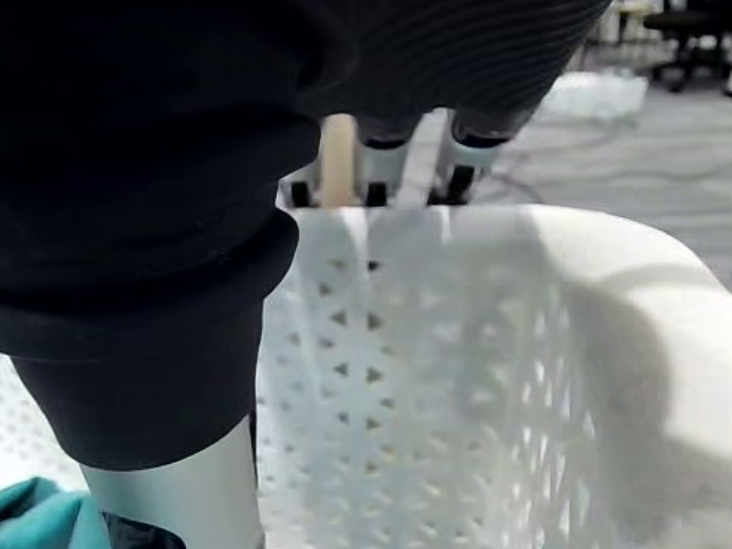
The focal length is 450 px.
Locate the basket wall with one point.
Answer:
(467, 393)

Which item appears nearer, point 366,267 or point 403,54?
point 403,54

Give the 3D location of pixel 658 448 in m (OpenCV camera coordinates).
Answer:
(0.042, 0.025, 0.067)

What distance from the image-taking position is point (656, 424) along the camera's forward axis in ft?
0.230

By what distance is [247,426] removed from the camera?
7.5 cm

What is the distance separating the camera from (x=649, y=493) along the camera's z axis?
6.3 centimetres

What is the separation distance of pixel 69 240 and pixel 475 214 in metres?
0.091

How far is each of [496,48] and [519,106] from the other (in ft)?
0.059

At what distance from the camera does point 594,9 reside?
7.0 cm

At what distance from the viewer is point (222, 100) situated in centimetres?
4.8

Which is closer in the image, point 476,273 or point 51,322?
point 51,322

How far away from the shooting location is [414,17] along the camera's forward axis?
2.50 inches

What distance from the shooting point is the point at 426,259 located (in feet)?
0.387

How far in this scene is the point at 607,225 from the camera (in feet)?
0.378

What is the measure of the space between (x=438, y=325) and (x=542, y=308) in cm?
2.7

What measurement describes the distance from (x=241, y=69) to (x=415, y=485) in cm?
13.8

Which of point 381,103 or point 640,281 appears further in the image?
point 640,281

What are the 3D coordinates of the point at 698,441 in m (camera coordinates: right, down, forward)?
(0.047, 0.023, 0.066)
